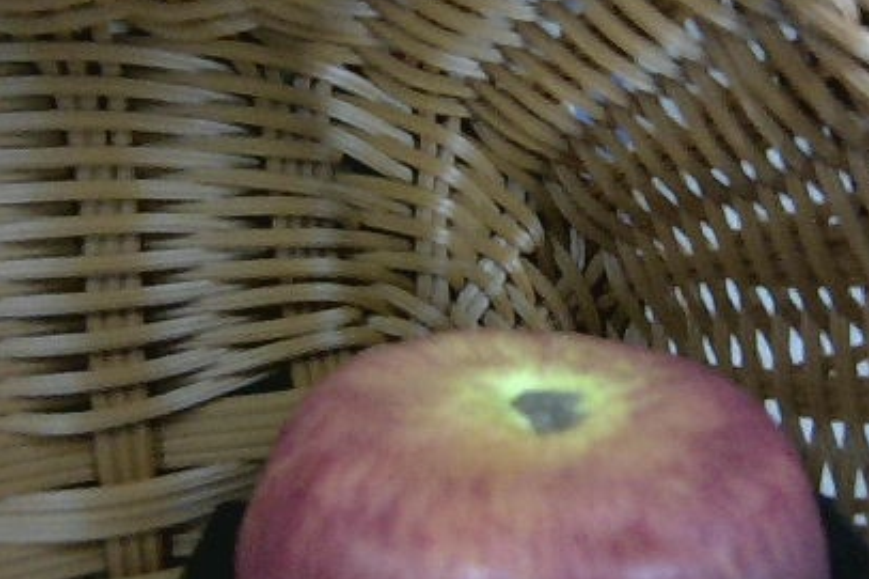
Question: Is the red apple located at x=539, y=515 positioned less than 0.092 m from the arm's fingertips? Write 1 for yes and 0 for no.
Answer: 1

